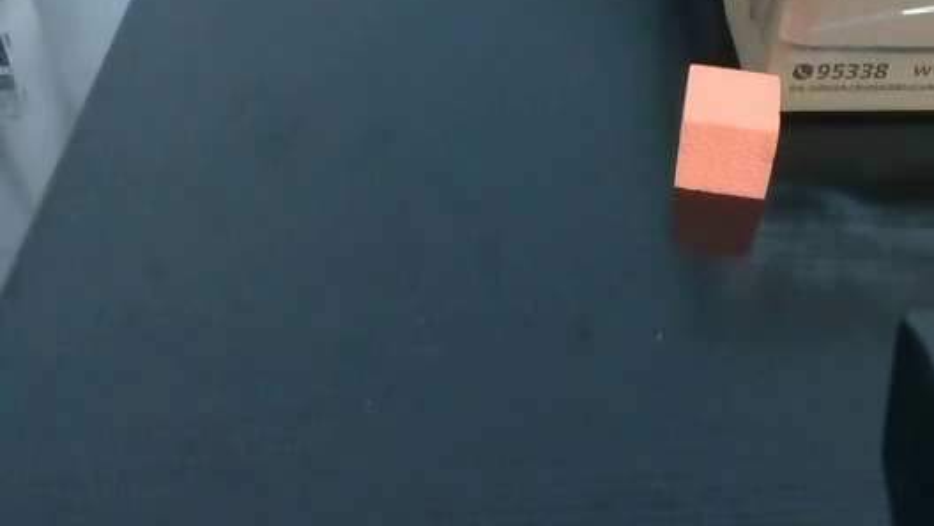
<question>Let's figure out how wide the orange cube located at (733, 108) is. [centimeters]</question>
<answer>3.7</answer>
<question>Along its longest axis, how long is the orange cube located at (733, 108) (centimeters)?</question>
<answer>7.4</answer>
